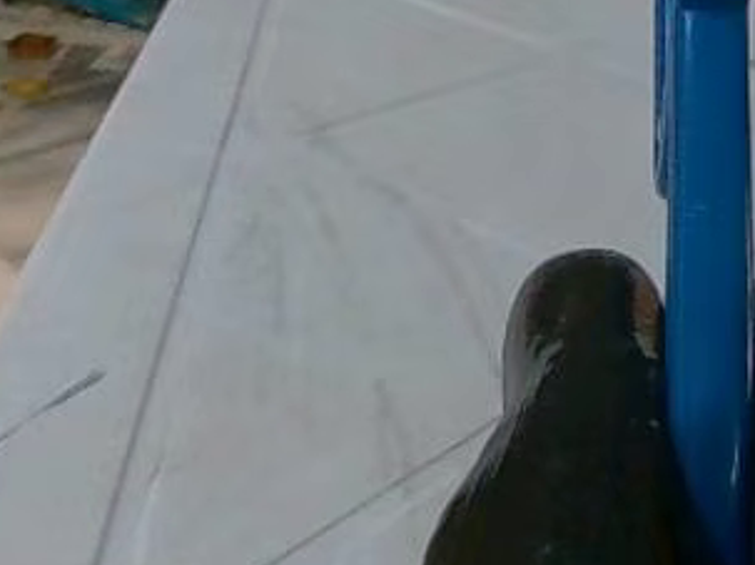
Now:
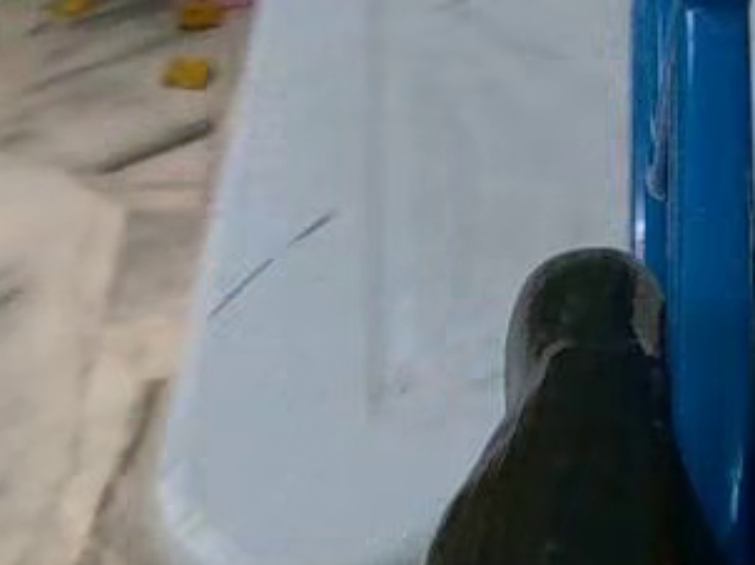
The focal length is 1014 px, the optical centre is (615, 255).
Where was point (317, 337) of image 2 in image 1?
[31, 532]
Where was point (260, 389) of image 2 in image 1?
out of view
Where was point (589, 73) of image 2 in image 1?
[438, 218]
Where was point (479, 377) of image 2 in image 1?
out of view
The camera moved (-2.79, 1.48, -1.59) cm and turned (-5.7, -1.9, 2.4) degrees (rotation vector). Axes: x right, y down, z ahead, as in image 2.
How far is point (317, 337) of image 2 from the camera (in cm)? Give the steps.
In image 1: (31, 532)
Lens distortion: small
With the camera's turn undone = (31, 532) rotated by (5.7, 1.9, -2.4) degrees = (97, 445)
Parallax in x = 97 - 317 = -220 px
Pixels from centre = 97 - 615 = -518 px
Depth = (focal length * move right - pixels from centre * move ahead) / parallax = (1014 * (-2.79) - (-518) * (-1.59)) / (-220) = (-2829.06 - 823.62) / (-220) = -3652.68 / (-220) = 16.6 cm
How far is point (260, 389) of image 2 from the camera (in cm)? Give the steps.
In image 1: out of view, so can't triangulate
Depth: about 15.3 cm
